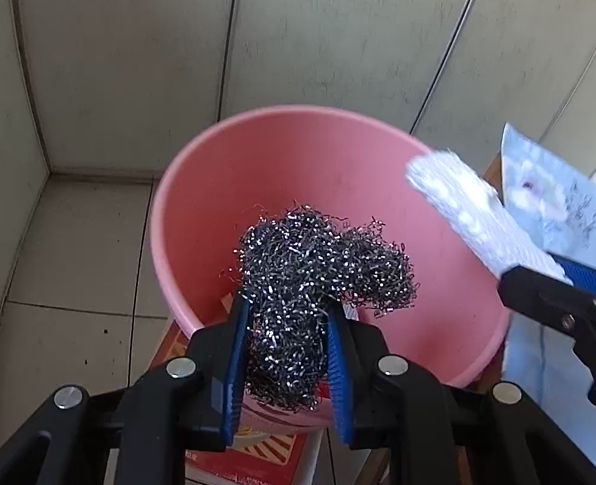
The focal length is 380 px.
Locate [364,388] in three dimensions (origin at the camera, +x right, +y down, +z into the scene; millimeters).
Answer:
(14, 32, 76)

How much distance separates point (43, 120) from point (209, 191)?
598 mm

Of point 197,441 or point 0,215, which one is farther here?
point 0,215

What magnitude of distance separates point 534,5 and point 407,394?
0.77 metres

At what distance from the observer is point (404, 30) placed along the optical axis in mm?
549

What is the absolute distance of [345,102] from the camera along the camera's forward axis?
0.66 m

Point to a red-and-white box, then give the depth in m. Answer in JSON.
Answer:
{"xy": [254, 454], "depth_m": 0.324}

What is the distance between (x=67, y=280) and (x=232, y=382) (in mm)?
668

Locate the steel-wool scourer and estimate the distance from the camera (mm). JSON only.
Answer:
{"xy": [321, 265], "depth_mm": 107}

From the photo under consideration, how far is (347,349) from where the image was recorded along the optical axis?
8.7 centimetres

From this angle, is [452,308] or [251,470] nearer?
[452,308]

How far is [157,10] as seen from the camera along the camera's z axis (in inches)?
18.59

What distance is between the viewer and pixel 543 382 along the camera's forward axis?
6.93 inches

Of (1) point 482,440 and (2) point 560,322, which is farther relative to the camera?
(2) point 560,322

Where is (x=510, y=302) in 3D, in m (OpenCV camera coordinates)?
(0.084, 0.026, 0.131)

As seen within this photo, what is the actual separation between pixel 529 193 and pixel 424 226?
10.6 centimetres

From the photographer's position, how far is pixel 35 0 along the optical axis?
40.0cm

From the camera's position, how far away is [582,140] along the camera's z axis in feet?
2.64

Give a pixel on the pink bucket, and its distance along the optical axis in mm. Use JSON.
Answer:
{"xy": [326, 167], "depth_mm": 305}

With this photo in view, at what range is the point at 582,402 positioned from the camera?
0.17 meters

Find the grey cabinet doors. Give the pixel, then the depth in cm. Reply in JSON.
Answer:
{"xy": [132, 20], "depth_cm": 47.6}
